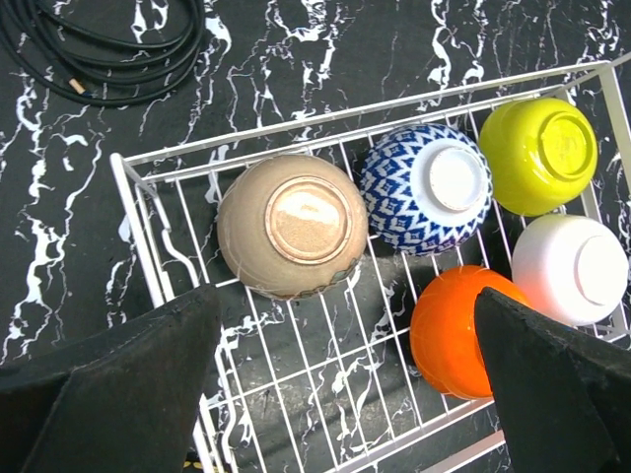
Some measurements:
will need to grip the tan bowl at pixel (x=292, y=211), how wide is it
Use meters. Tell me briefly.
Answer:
The physical width of the tan bowl at pixel (x=292, y=211) comes out to 0.104 meters.
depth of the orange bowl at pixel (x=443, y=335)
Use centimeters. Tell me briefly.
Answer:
The distance from the camera to the orange bowl at pixel (x=443, y=335) is 33.2 centimeters.
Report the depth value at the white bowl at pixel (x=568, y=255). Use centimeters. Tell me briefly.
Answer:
Looking through the camera, the white bowl at pixel (x=568, y=255) is about 36.4 centimeters away.
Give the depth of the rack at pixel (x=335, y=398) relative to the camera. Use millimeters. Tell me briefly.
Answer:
In camera coordinates, the rack at pixel (x=335, y=398) has a depth of 388 millimeters.
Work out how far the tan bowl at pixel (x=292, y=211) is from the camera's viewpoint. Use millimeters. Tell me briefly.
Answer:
In this image, the depth of the tan bowl at pixel (x=292, y=211) is roughly 275 millimeters.
